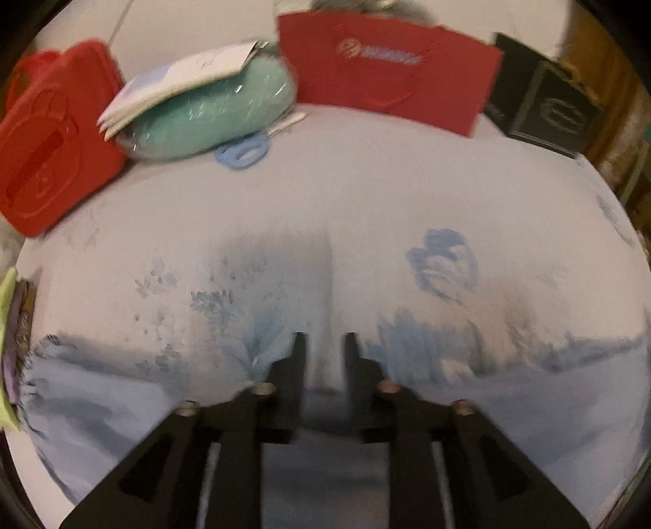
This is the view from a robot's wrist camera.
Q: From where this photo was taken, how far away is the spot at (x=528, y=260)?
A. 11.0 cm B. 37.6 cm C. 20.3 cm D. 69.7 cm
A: C
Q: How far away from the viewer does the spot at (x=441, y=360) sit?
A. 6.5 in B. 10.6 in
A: A
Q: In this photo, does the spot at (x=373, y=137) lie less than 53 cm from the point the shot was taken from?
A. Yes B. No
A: A
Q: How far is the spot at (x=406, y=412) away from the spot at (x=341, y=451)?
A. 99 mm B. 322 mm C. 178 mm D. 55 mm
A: A
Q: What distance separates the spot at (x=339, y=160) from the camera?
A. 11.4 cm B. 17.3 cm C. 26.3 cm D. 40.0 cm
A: C
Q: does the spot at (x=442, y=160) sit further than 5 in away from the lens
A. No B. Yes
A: B
